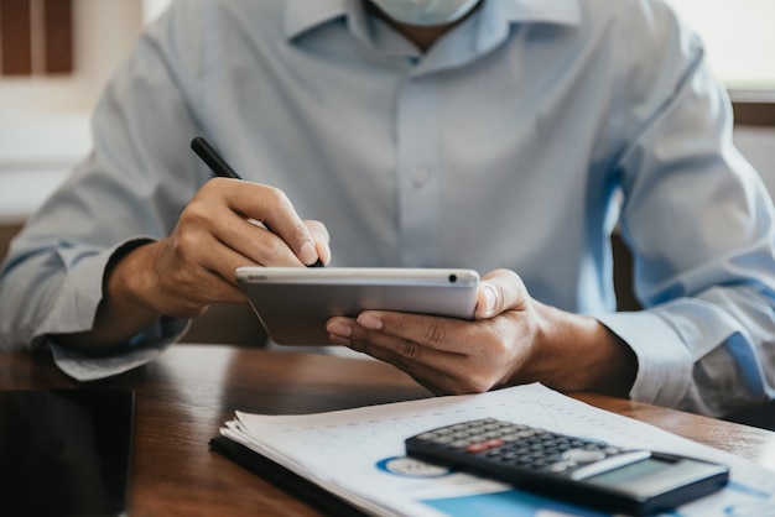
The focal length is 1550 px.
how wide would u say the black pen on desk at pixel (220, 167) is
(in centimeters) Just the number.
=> 1.1
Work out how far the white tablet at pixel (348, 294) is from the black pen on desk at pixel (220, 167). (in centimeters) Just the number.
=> 22.3
